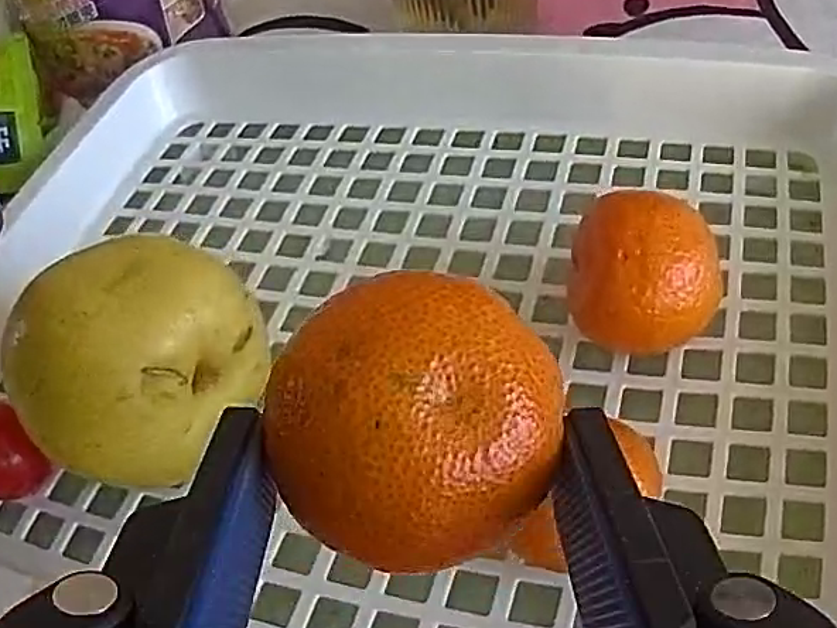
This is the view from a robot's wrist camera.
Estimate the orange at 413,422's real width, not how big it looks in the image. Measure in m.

0.038m

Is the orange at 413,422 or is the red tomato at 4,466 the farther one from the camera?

The red tomato

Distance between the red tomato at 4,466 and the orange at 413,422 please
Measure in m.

0.176m

